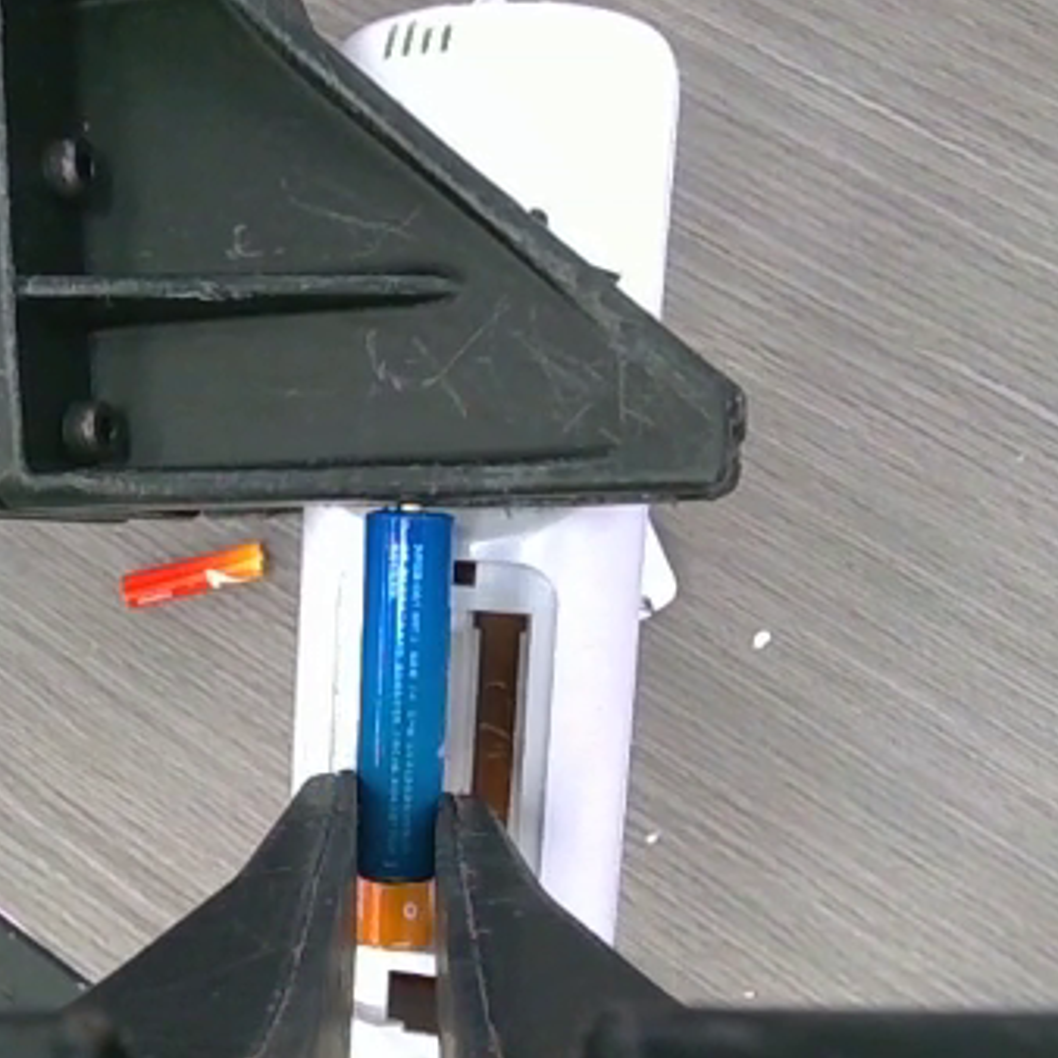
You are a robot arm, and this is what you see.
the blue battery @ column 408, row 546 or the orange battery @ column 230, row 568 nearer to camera the blue battery
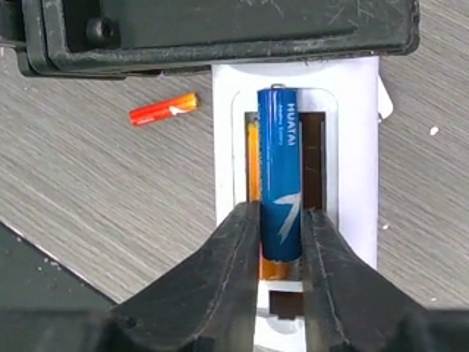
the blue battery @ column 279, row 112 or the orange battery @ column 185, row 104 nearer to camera the blue battery
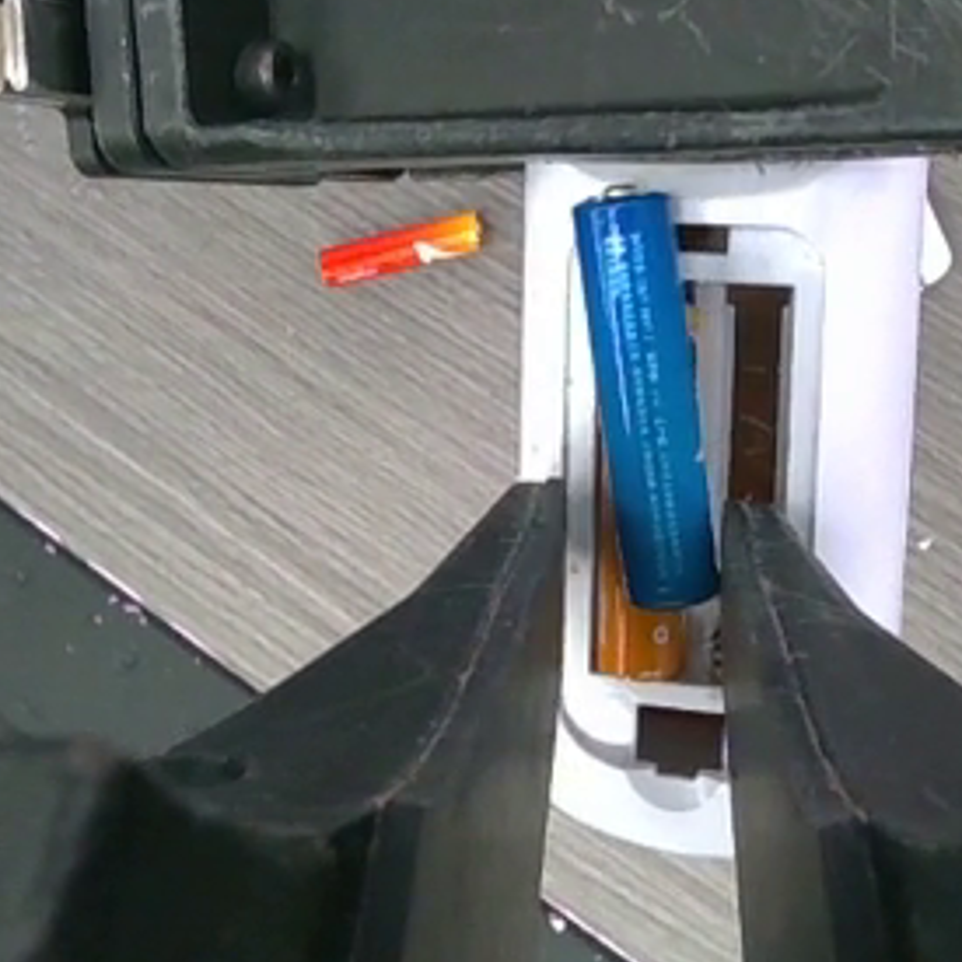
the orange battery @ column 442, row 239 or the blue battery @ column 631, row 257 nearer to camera the blue battery
